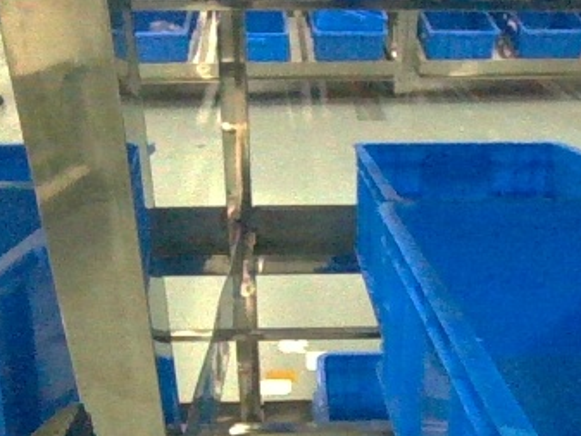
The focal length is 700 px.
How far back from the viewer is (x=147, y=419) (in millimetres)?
316

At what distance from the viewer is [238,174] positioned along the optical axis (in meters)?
1.052

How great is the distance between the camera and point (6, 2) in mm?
243

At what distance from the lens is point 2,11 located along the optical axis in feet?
0.802

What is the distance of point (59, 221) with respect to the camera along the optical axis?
0.274 metres

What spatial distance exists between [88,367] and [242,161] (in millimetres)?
757

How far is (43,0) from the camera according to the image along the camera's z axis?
0.786 ft

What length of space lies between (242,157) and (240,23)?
0.631ft

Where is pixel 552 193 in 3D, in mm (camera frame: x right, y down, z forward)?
(405, -37, 1062)

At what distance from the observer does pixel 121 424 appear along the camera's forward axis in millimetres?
318

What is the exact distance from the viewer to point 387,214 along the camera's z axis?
592mm

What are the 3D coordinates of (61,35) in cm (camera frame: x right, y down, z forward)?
(-7.7, -6.1, 24.4)

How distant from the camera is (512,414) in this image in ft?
0.929

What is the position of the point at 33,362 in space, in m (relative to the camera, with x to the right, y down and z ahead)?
(-0.188, 0.107, 0.513)
